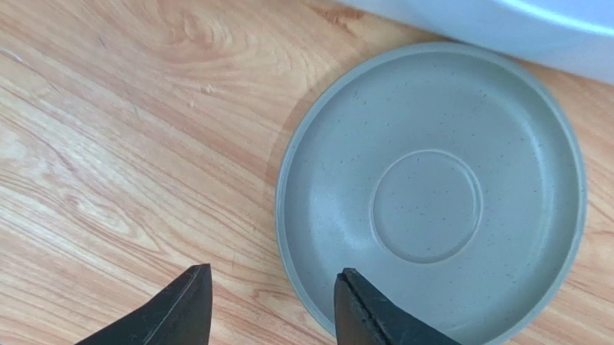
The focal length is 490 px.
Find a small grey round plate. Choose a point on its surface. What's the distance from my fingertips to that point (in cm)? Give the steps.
Where the fingertips would meet: pixel (270, 280), depth ≈ 14.9 cm
Small grey round plate: pixel (433, 188), depth ≈ 23.3 cm
Forward = object depth − fingertip depth = 23.3 − 14.9 = 8.4 cm
Right of the fingertips ≈ 7.7 cm
Down from the fingertips ≈ -3.4 cm
Distance = √(forward² + right² + down²) = √(8.4² + 7.7² + (-3.4)²) = 11.9 cm
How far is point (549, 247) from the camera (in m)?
0.242
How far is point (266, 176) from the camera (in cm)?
22.4
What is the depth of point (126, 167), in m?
0.217
